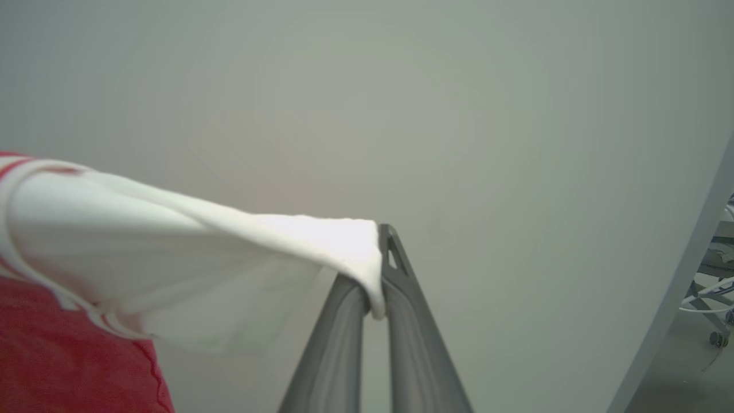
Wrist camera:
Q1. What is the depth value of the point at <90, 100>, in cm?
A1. 33.6 centimetres

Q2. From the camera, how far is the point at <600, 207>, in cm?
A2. 36.4 centimetres

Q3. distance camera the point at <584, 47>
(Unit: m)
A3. 0.312 metres

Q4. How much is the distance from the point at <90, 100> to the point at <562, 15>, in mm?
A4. 571 millimetres

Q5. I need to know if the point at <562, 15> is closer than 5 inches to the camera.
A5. No

